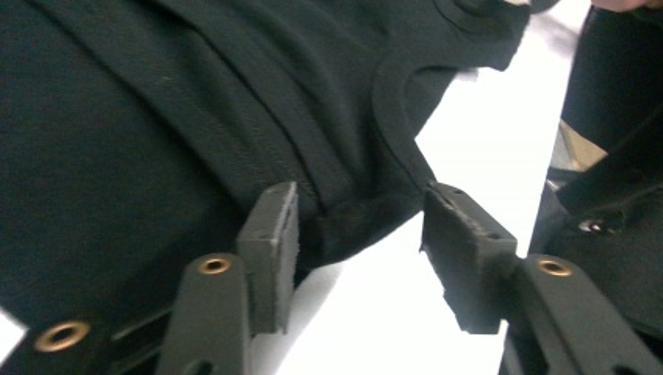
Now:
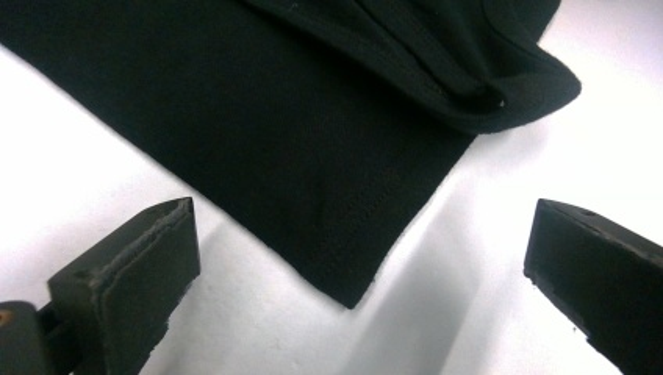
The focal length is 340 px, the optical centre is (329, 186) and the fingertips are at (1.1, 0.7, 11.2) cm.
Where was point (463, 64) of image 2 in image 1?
[342, 159]
